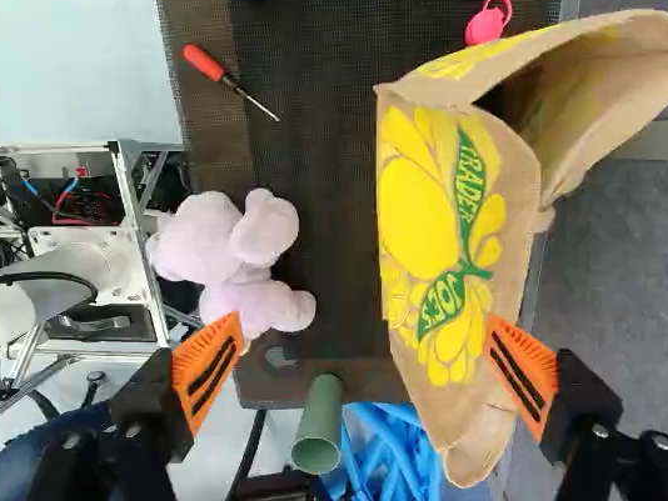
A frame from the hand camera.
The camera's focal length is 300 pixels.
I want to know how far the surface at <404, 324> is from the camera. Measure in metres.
0.465 m.

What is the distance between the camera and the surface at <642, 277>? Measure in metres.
0.306 m.

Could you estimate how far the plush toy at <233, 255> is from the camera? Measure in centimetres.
41.5 cm.

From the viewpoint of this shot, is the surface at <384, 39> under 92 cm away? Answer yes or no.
Yes.

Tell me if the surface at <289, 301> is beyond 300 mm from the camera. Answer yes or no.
Yes.

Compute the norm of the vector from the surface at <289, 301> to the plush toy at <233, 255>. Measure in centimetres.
14.7 cm.

